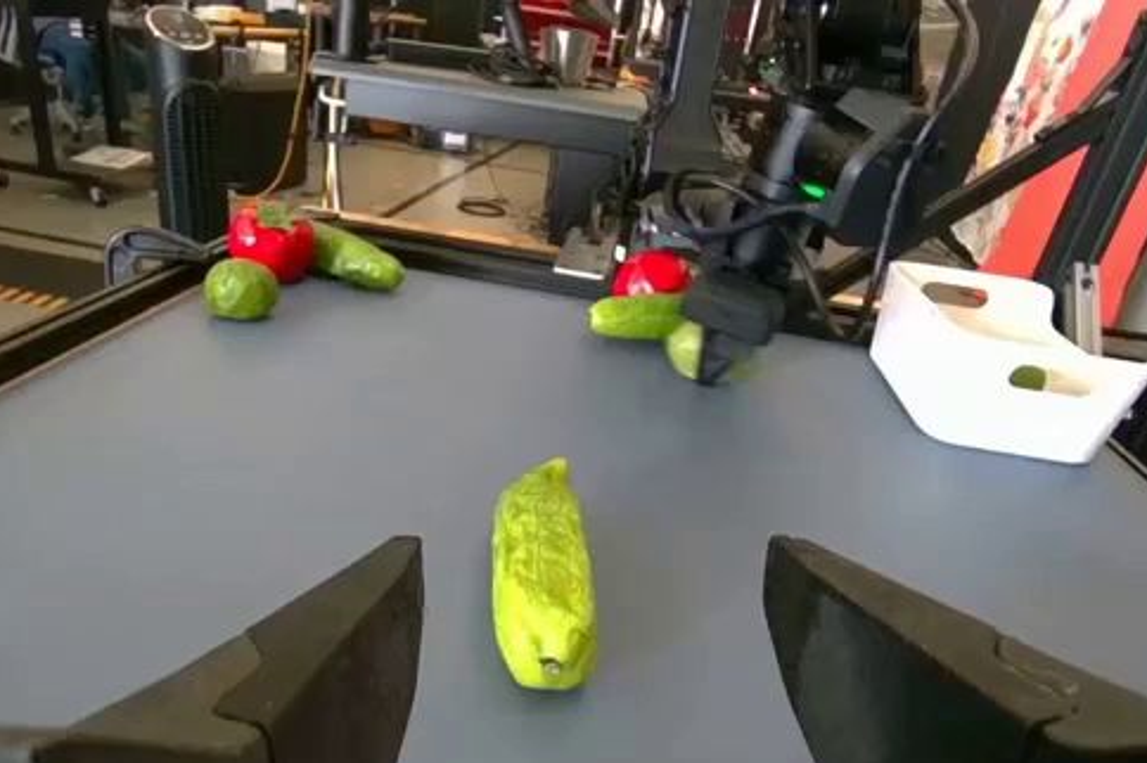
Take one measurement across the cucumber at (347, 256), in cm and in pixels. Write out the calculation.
Real span ≈ 8.6 cm
Edge pixels: (316, 244), (404, 279)
Span in the image = √((404 - 316)² + (279 - 244)²) = 95 px
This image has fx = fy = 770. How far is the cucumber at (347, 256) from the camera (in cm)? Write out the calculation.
Depth = focal length × real span / span in the image = 770 × 8.6 / 95 = 69.7 cm
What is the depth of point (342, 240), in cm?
68.3
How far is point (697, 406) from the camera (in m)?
0.547
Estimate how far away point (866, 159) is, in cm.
40.9
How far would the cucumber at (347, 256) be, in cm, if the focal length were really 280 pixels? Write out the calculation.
Depth = focal length × real span / span in the image = 280 × 8.6 / 95 = 25.3 cm
